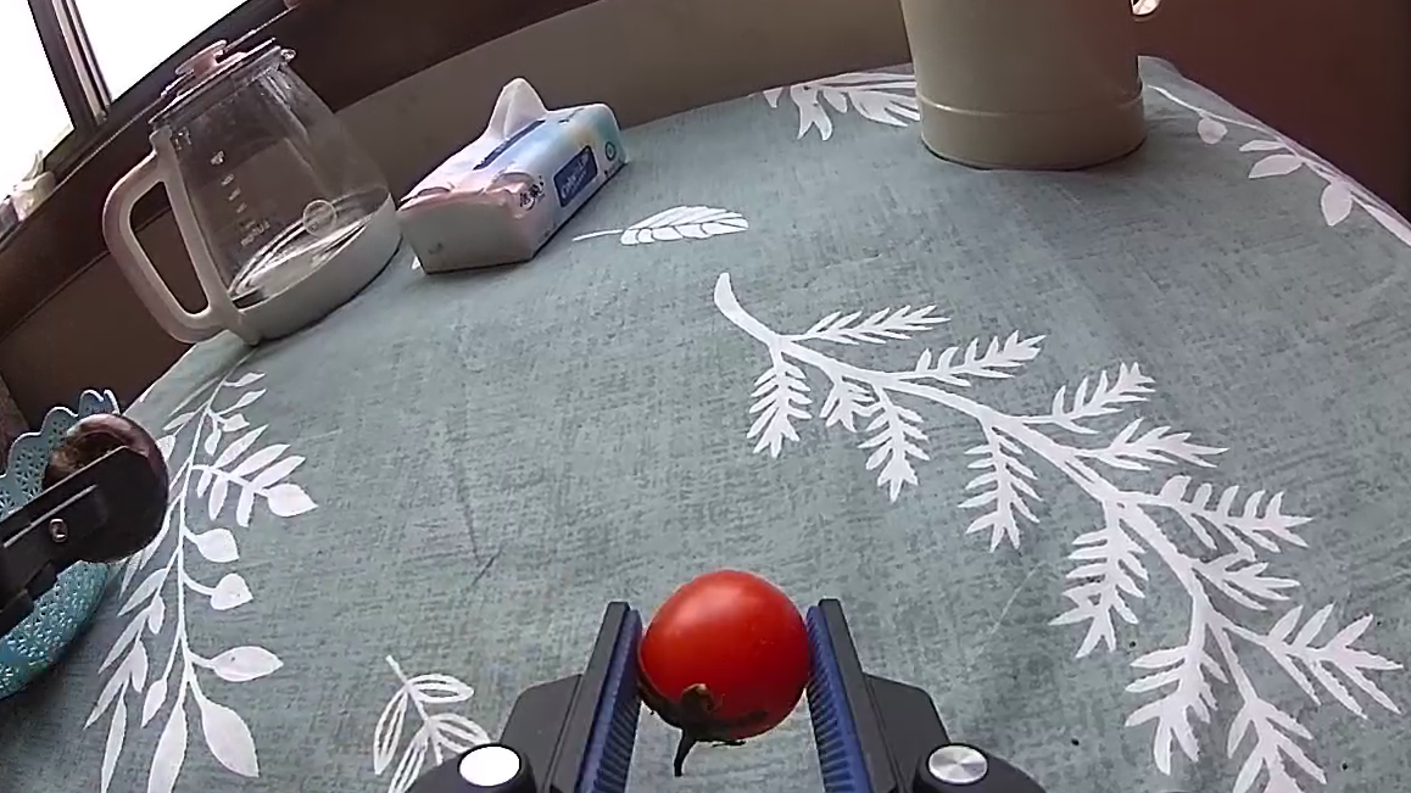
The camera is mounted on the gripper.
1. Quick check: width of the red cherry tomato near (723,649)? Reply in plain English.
Side to side, the width of the red cherry tomato near (723,649) is about 2.6 centimeters.
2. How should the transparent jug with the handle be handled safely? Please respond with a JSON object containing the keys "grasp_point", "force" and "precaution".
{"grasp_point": "the handle on the left side", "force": "firm but controlled", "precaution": "Keep the jug upright and avoid knocking it, as the clear body may be fragile and the lid may come loose."}
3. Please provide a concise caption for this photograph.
Robotic gripper above a leaf-patterned tablecloth
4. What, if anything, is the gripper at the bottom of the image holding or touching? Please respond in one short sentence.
The gripper is holding a red tomato between its two jaws.
